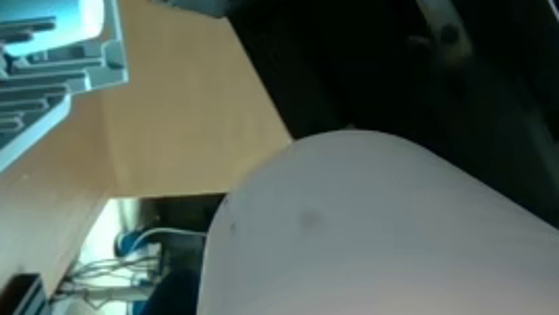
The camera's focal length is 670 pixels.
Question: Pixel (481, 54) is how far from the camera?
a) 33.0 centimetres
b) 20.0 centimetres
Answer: b)

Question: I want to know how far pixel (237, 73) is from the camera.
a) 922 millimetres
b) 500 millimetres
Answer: a)

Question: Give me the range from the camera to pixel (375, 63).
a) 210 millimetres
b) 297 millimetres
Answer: a)

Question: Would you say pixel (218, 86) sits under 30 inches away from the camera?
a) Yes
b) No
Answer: b)

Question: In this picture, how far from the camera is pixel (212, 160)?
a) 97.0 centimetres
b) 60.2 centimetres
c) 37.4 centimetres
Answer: a)

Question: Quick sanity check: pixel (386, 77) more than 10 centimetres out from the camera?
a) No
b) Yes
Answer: b)

